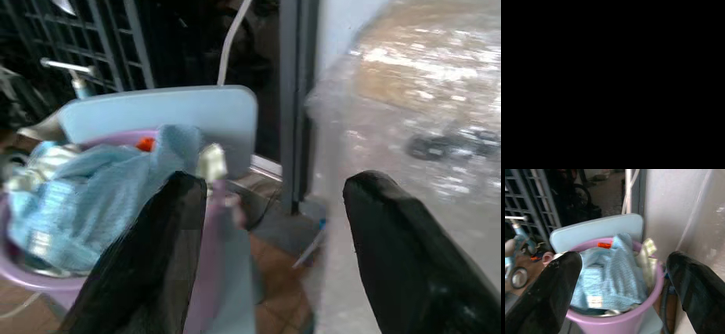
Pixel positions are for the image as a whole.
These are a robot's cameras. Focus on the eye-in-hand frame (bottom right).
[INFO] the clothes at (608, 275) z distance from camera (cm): 34.7
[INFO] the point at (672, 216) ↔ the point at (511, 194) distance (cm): 121.5
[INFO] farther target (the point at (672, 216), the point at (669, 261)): point at (672, 216)
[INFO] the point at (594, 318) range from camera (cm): 31.4
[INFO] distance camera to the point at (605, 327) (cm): 31.8
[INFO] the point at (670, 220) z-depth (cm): 91.0
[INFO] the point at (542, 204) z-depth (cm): 114.0
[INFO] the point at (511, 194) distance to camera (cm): 108.7
